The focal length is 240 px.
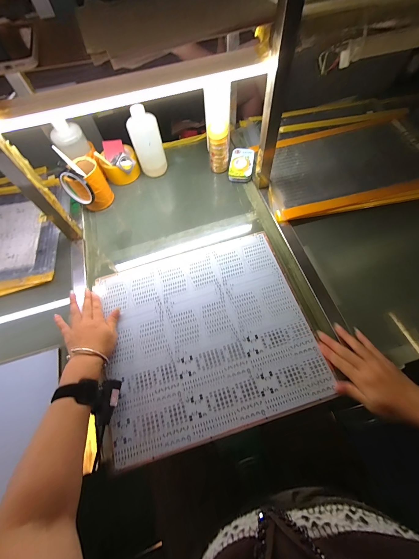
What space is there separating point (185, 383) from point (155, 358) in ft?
0.248

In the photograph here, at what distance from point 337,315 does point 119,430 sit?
46.0 cm

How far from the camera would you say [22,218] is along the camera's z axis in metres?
0.639

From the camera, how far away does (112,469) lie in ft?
1.259

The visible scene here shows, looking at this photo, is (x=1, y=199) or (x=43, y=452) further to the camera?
(x=1, y=199)

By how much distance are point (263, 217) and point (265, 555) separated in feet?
1.878

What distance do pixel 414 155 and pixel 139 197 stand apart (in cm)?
80.1

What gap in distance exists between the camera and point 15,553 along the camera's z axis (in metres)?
0.219

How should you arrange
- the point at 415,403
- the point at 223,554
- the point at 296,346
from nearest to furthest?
the point at 223,554 < the point at 415,403 < the point at 296,346

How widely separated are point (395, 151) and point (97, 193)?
2.751 ft

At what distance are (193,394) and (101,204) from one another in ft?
1.708

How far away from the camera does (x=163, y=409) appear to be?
423 millimetres

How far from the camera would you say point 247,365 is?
449 millimetres

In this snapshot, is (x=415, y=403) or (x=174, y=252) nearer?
(x=415, y=403)

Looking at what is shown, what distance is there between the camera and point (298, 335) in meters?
0.470

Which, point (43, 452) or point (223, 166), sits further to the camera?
point (223, 166)

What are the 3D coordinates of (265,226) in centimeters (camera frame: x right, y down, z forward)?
(13.9, -13.1, 59.5)

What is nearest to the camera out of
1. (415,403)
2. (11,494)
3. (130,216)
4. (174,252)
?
(11,494)

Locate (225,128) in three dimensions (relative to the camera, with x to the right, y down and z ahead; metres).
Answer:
(0.038, -0.368, 0.580)

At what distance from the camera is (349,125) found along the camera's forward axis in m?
0.729

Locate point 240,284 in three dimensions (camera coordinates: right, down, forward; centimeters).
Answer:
(6.7, 1.2, 52.2)

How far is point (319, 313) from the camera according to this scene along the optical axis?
0.487 m

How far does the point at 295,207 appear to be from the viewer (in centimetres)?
59.4
